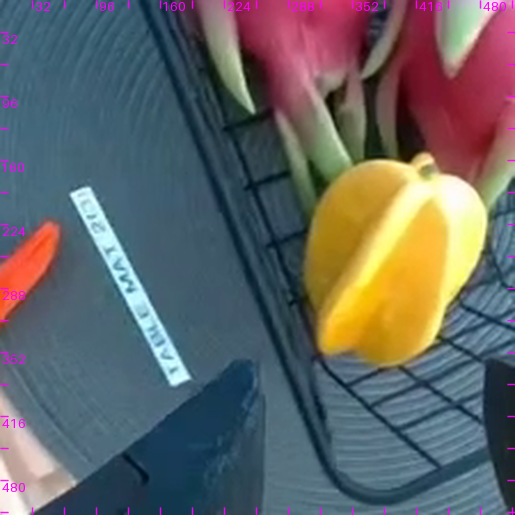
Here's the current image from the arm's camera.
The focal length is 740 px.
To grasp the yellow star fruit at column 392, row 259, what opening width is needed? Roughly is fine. about 65 millimetres
